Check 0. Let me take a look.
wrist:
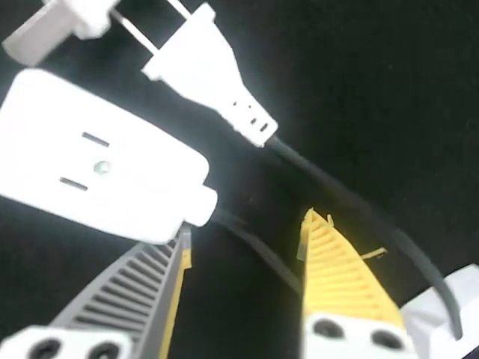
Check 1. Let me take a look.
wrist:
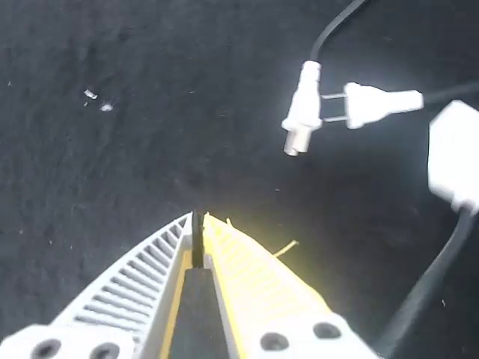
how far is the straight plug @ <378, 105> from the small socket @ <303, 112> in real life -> ~42 mm
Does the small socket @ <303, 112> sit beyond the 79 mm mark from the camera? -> Yes
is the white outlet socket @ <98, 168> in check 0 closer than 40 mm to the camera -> No
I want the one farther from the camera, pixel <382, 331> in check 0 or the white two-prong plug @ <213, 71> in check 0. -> The white two-prong plug @ <213, 71> in check 0
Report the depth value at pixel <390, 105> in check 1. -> ~190 mm
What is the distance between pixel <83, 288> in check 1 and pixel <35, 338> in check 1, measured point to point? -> ~157 mm
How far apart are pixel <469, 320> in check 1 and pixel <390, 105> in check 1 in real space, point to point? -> ~131 mm
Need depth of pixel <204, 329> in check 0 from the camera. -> ~134 mm
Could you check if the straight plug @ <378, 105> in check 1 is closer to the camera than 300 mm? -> Yes
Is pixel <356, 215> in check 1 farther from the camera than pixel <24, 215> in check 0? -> Yes
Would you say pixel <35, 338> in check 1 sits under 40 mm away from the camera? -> No
